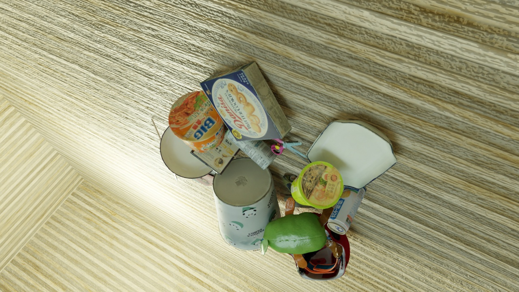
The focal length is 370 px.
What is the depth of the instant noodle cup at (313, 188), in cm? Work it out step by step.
Edge pixels: (291, 185), (343, 185)
Real size parallel to the image plane ≈ 13.0 cm
Apparent size = 343 - 291 = 52 px
Distance = focal length · real size / apparent size = 370 · 13.0 / 52 = 92.5 cm
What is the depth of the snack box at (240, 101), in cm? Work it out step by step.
Edge pixels: (226, 71), (263, 140)
Real size parallel to the image plane ≈ 18.6 cm
Apparent size = √((263 - 226)² + (140 - 71)²) = 78 px
Distance = focal length · real size / apparent size = 370 · 18.6 / 78 = 88.2 cm
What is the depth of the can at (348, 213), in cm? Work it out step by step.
Edge pixels: (354, 188), (334, 232)
Real size parallel to the image plane ≈ 12.3 cm
Apparent size = √((354 - 334)² + (232 - 188)²) = 48 px
Distance = focal length · real size / apparent size = 370 · 12.3 / 48 = 94.8 cm
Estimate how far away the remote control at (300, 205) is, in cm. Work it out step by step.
Edge pixels: (284, 196), (314, 208)
Real size parallel to the image plane ≈ 10.6 cm
Apparent size = √((314 - 284)² + (208 - 196)²) = 32 px
Distance = focal length · real size / apparent size = 370 · 10.6 / 32 = 122.6 cm
